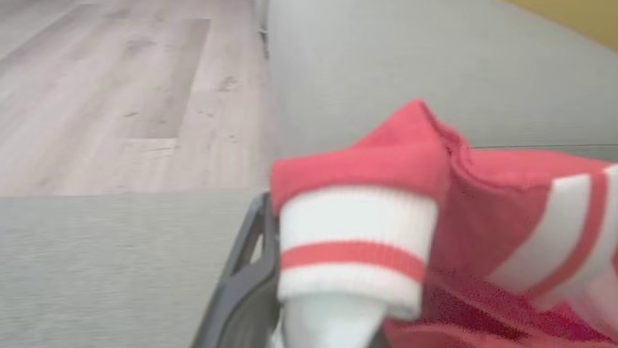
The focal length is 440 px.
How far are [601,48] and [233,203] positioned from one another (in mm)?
731

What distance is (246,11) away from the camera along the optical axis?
7.576 feet

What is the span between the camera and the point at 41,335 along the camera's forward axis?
0.666ft

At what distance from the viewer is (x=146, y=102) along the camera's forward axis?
4.317 feet

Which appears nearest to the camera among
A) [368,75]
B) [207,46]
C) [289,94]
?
[368,75]

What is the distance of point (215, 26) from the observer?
2.041 m

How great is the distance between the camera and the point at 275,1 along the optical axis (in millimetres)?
1234

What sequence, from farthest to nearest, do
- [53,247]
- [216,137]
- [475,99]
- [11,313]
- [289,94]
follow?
[216,137] → [289,94] → [475,99] → [53,247] → [11,313]

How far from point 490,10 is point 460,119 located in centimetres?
51.2

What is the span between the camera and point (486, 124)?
50.0 centimetres

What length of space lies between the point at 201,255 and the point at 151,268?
29mm

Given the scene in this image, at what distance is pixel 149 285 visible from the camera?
9.21 inches

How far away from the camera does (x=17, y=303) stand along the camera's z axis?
21.9 centimetres

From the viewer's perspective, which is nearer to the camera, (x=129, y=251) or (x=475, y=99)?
(x=129, y=251)

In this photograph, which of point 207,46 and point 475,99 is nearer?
point 475,99

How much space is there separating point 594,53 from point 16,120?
52.81 inches

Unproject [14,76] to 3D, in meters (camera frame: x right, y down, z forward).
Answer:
(-0.998, -0.329, 1.430)

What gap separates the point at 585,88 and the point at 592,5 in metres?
0.448

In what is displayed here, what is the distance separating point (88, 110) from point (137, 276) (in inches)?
46.33

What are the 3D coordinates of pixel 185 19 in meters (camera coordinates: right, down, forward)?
(-0.604, -0.756, 2.129)

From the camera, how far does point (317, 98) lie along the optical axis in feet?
1.963

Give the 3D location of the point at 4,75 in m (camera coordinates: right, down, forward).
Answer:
(-1.027, -0.332, 1.425)

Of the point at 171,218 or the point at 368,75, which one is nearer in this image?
the point at 171,218
